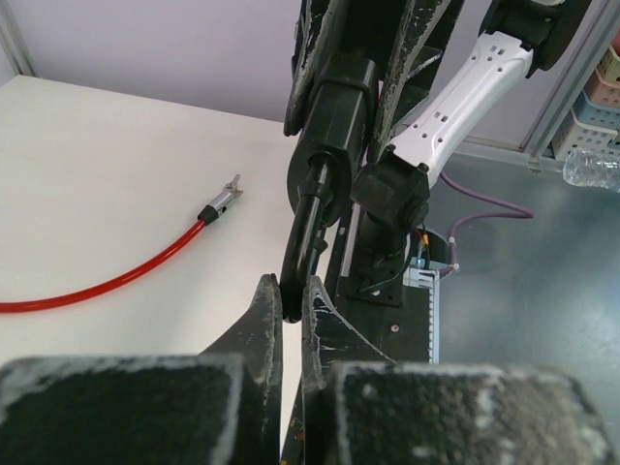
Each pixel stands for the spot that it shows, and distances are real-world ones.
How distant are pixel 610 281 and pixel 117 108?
2.786ft

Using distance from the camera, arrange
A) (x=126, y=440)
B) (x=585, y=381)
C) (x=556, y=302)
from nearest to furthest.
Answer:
(x=126, y=440) < (x=585, y=381) < (x=556, y=302)

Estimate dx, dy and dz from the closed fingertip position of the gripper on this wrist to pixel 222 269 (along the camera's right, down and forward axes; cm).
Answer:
(-10.9, 3.0, 39.2)

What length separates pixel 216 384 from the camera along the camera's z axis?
0.04 m

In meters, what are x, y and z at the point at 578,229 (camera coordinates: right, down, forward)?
(0.410, -0.005, 0.641)

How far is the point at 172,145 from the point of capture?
70.5 cm

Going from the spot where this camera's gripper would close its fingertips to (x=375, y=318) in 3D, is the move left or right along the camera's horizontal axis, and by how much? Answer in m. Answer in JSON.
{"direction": "right", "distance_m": 0.084}

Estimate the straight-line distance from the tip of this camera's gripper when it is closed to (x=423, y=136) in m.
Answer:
0.38

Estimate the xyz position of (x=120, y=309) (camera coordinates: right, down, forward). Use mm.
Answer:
(-227, 92, 491)

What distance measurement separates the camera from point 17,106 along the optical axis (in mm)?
749

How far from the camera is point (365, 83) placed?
154 mm

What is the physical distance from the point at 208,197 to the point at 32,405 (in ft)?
2.02

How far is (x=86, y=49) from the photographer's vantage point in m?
0.80

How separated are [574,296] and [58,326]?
0.65 meters

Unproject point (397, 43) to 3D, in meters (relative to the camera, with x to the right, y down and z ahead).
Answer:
(0.035, -0.075, 0.166)

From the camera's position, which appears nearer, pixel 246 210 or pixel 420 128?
pixel 420 128

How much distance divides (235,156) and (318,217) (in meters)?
0.58

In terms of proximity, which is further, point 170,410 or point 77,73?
point 77,73

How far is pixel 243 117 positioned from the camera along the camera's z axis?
0.77 metres

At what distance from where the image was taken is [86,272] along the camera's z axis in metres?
0.52

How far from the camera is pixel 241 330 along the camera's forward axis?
9.3cm

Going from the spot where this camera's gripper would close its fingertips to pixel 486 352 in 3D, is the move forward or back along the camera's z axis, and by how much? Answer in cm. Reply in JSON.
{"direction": "forward", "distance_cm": 34.2}

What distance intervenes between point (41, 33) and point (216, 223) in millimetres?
576

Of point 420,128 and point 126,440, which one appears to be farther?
point 420,128

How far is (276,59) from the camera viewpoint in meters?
0.75

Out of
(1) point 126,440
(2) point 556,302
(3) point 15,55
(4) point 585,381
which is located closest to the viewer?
(1) point 126,440

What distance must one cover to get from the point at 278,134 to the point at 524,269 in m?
0.45
